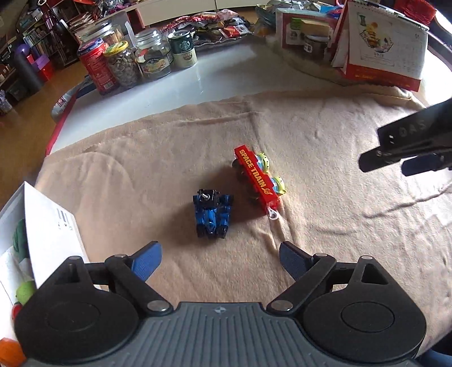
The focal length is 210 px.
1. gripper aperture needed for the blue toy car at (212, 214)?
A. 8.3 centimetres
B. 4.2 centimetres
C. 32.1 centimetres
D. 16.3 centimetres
B. 4.2 centimetres
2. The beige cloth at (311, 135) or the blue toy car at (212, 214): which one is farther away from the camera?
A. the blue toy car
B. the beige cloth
B. the beige cloth
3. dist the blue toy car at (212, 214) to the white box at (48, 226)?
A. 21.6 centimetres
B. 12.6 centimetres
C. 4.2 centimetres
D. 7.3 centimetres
A. 21.6 centimetres
